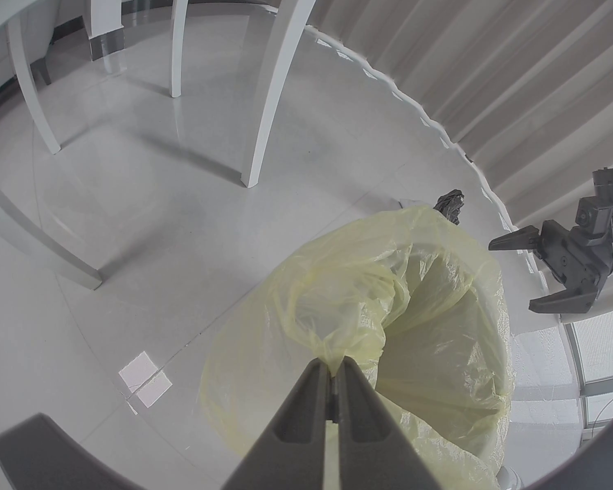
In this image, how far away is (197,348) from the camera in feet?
0.927

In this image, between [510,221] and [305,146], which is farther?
[510,221]

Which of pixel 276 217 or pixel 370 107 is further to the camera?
pixel 370 107

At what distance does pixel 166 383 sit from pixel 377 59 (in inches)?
61.10

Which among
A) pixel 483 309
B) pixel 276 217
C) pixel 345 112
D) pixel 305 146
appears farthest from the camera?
pixel 345 112

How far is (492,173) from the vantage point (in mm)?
908

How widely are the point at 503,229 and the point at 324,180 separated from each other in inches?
42.20

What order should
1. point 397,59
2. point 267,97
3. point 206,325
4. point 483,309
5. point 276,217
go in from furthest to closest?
point 397,59
point 276,217
point 206,325
point 267,97
point 483,309

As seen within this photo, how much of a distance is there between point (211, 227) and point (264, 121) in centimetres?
19.9

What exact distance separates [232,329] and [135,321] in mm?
155

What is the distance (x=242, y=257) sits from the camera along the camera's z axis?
36.3 cm

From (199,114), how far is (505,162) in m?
1.401

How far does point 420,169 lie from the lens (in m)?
0.705

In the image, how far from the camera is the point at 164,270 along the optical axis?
30.8cm

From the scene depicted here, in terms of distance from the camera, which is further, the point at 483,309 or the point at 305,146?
the point at 305,146

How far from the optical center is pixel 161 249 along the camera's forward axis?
12.56 inches

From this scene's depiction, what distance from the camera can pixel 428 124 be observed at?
967 millimetres

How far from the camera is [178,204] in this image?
35.7 cm

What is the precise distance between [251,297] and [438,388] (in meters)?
0.288

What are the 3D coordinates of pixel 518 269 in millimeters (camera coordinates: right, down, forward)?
(1075, 120, 771)

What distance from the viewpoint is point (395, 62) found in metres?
0.918

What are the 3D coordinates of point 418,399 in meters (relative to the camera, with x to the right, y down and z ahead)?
(0.111, 0.157, 0.167)

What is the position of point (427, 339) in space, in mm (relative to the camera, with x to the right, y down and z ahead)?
(122, 97, 185)
